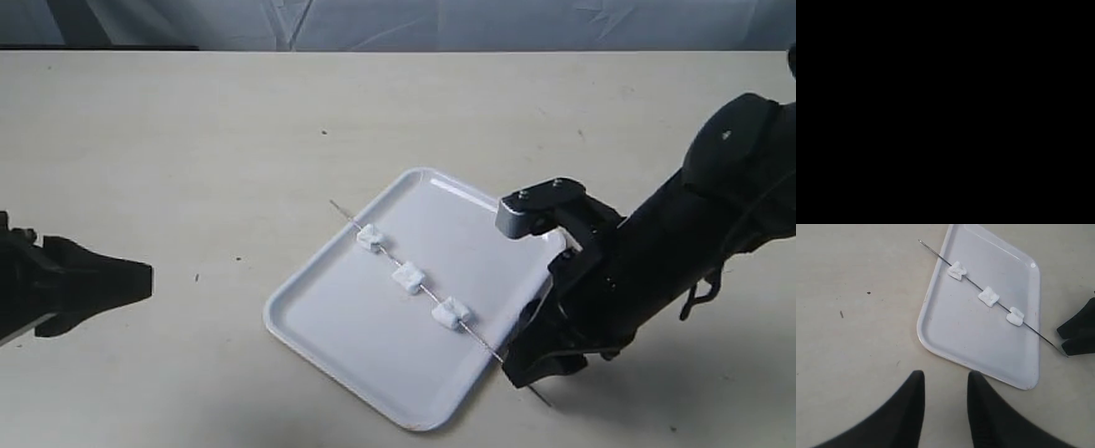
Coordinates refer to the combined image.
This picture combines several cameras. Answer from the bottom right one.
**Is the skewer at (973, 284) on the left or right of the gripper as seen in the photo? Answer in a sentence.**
Relative to the gripper, the skewer at (973, 284) is on the right.

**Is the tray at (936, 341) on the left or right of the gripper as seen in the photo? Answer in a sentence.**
Relative to the gripper, the tray at (936, 341) is on the left.

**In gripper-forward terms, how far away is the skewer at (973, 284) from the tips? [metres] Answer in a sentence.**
The axial distance from the jaws to the skewer at (973, 284) is 0.259m.

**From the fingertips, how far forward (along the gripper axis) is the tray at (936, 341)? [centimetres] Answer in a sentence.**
Projected onto the approach axis, the distance from the fingertips to the tray at (936, 341) comes to 16.5cm.

